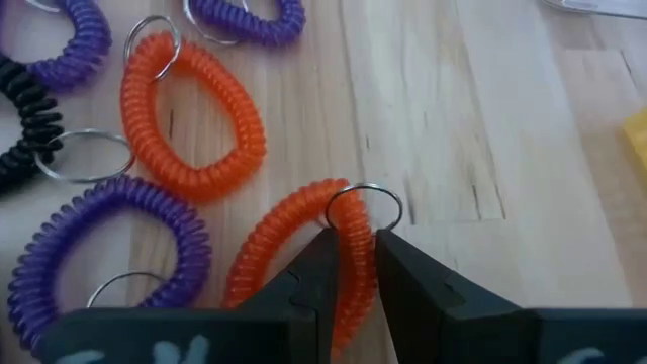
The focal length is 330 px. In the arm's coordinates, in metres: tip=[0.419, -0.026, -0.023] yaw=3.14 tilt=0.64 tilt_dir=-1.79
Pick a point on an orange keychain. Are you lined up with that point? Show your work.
Orange keychain: at (356, 255)
Where the gripper would land, going straight down: (355, 240)
Gap right in the image ≈ -0.002 m
Gap up in the image ≈ -0.005 m
Image right, in the arm's axes = (cos(yaw), sin(yaw)) = (cos(3.14), sin(3.14)) = (-1.000, 0.002)
Image up, in the arm's axes = (-sin(yaw), cos(yaw)) = (-0.002, -1.000)
Move = gap right × image right + gap up × image up = -0.002 × (-1.000, 0.002) + (-0.005) × (-0.002, -1.000) = (0.002, 0.005) m
New position = tip + move = (0.419, -0.026) + (0.002, 0.005) = (0.421, -0.021) m
Length of the move = √(0.002² + 0.005²) = 0.005 m
Lined up (within 0.02 m)? 0.005 < 0.02, so yes
